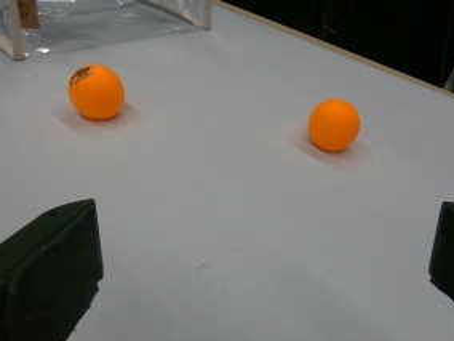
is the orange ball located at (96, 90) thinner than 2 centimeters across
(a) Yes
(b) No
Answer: (b)
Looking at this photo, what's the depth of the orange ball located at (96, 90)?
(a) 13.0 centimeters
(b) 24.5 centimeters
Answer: (b)
